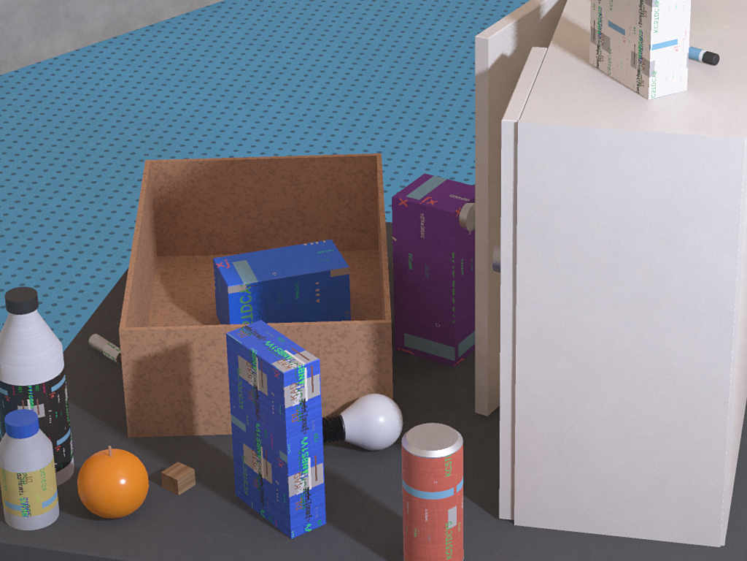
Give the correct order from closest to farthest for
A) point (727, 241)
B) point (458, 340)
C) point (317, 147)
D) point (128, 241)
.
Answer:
point (727, 241) → point (458, 340) → point (128, 241) → point (317, 147)

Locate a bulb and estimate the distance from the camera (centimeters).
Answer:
(365, 423), 217.4 centimeters

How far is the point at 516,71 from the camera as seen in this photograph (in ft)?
6.967

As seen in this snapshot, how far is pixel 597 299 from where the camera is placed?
196.1cm

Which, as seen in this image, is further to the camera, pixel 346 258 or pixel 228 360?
pixel 346 258

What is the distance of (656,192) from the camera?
1.901 m

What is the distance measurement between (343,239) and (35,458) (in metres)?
0.599

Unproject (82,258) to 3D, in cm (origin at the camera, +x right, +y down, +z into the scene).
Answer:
(-55.9, -4.1, 439.3)

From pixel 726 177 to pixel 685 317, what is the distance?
0.137 metres

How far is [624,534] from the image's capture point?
2.068 m

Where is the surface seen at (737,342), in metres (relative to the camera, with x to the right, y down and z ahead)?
(0.311, 0.053, 1.956)

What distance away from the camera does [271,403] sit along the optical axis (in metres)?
2.029

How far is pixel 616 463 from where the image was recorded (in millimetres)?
2034

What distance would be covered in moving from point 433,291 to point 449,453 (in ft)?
1.251

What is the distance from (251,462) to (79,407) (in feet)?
0.881

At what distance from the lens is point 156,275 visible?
2526mm

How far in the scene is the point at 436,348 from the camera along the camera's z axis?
7.686 ft

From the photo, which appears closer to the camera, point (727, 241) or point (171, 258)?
point (727, 241)
